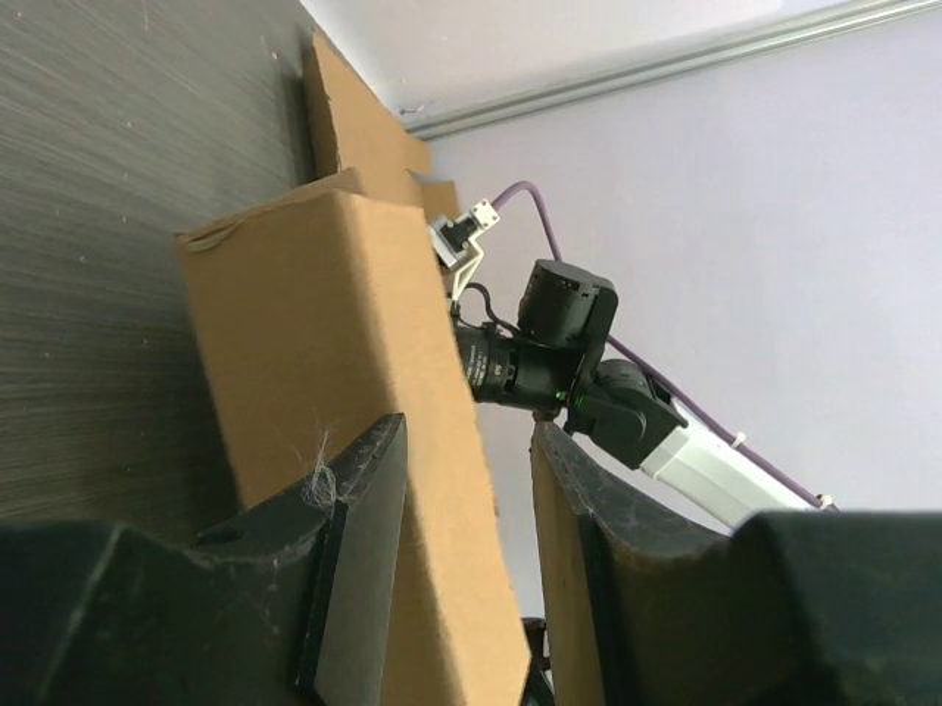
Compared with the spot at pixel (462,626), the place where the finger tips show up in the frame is higher.
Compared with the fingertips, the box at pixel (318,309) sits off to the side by 4.9 cm left.
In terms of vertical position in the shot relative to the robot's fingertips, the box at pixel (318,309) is further up.
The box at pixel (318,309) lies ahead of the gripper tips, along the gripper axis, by 5.3 cm.
